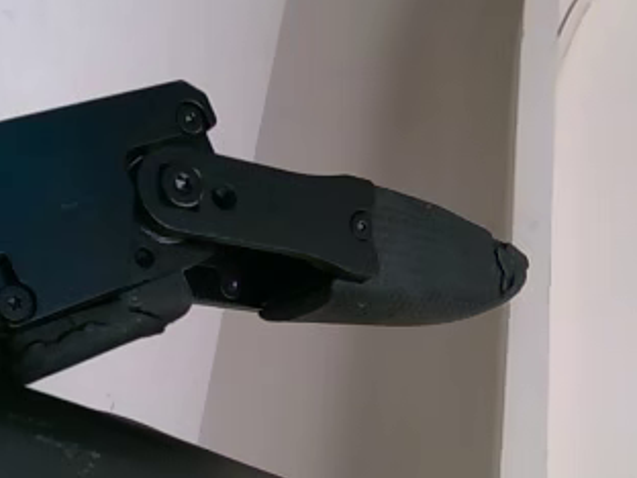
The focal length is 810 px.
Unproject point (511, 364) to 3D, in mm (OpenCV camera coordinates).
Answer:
(173, 114, 740)

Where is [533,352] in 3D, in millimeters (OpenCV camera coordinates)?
(194, 104, 744)

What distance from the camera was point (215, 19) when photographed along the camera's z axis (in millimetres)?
692

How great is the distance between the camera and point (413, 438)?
0.788 m

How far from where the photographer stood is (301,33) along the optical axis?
0.966 metres

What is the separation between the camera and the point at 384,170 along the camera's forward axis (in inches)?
38.21

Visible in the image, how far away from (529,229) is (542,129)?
0.118 meters

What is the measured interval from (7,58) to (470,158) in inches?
27.24

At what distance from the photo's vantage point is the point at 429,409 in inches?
31.48

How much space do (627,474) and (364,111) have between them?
50.0 centimetres

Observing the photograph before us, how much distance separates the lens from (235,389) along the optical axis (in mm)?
772

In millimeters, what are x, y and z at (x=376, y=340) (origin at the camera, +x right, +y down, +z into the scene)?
(58, 105, 833)

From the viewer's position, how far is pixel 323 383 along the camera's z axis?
0.805 metres

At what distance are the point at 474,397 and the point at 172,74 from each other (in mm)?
435

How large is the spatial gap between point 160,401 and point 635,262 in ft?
1.921

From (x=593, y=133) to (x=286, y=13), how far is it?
1.316ft

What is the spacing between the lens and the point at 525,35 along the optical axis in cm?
91.1

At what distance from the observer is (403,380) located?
81.3 centimetres
